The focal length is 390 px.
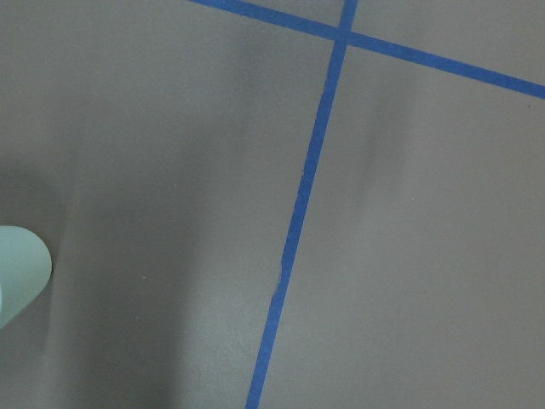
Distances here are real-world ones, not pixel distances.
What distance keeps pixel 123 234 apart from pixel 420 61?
26.6 cm

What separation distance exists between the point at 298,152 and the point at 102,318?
0.648 feet

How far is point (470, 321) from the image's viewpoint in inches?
12.82

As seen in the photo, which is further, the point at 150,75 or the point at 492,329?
the point at 492,329

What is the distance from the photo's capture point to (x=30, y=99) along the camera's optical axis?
28.7 centimetres

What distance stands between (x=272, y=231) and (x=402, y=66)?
0.163 metres

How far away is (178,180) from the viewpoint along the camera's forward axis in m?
0.299

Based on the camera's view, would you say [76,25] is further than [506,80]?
No

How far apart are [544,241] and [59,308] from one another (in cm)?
39.3

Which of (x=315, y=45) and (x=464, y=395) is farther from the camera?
(x=464, y=395)

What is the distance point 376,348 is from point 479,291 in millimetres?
97

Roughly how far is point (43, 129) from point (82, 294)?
12.6 centimetres

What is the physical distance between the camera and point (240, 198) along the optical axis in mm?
304

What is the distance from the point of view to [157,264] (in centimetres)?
30.2

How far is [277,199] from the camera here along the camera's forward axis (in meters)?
0.306

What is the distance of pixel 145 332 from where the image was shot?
1.000ft

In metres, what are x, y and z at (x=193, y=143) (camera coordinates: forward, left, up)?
(0.298, 0.060, 0.045)

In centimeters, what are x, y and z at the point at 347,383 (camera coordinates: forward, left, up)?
(32.1, -6.1, -14.8)

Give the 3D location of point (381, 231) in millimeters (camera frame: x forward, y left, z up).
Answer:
(314, -87, -23)

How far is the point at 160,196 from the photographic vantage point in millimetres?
299

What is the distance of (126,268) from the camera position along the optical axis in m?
0.300
